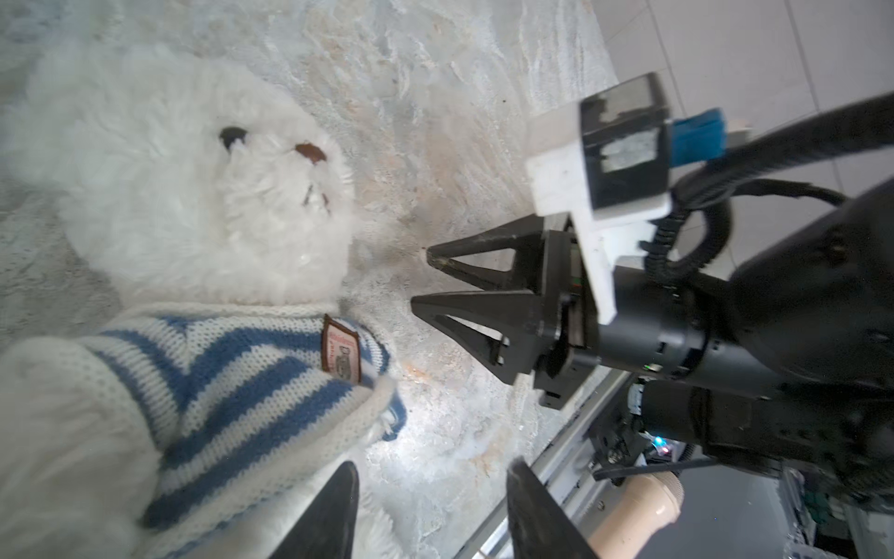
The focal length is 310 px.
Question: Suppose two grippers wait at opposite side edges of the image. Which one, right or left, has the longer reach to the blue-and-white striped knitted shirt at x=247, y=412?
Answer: Right

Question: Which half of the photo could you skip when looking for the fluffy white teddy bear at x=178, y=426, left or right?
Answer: Right

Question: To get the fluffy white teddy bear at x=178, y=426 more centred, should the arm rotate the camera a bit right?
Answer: No

